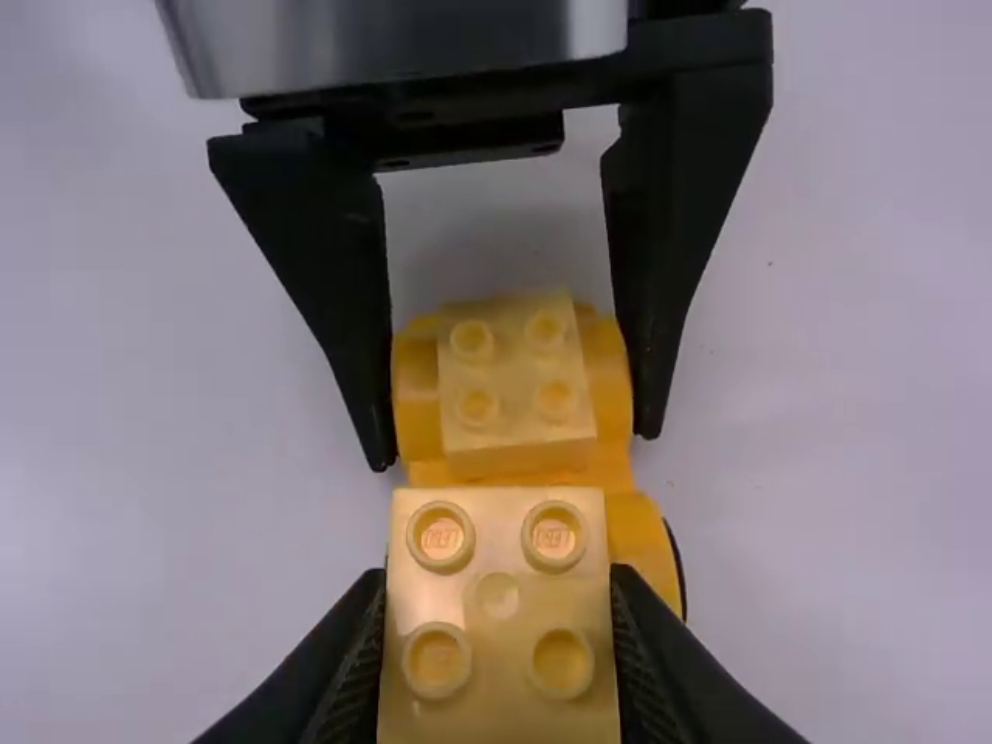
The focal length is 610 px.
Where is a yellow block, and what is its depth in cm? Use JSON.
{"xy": [498, 642], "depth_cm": 8.2}
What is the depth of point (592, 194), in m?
0.205
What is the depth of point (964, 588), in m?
0.148
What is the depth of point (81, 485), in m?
0.159
